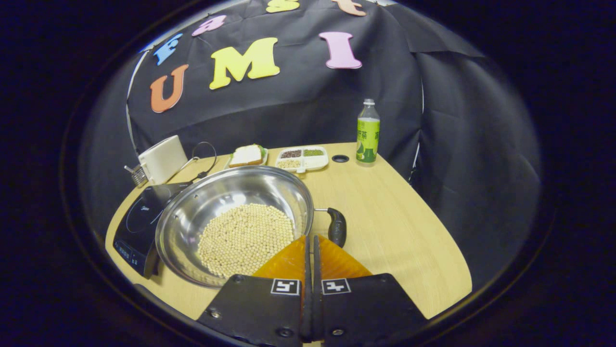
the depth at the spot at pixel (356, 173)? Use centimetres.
39.4 cm, roughly.

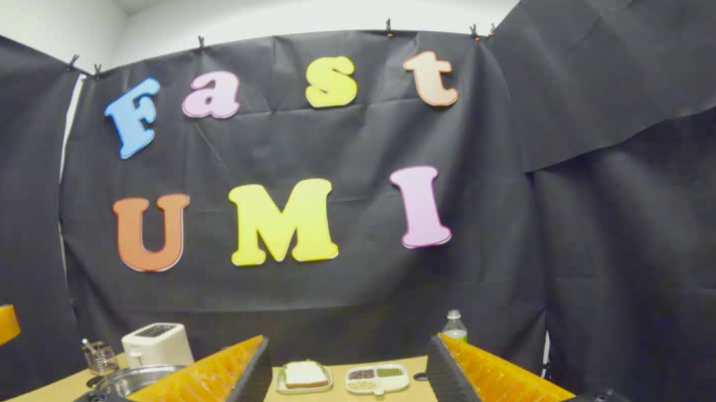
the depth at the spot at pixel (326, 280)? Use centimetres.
103.1 cm, roughly.

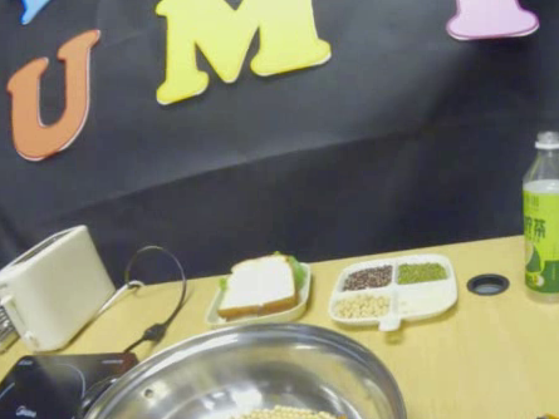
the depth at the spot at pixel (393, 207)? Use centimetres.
74.3 cm, roughly.

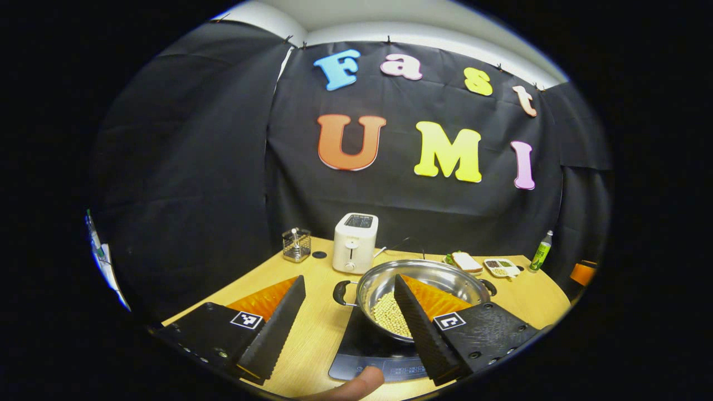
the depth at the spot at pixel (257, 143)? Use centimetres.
69.0 cm, roughly.

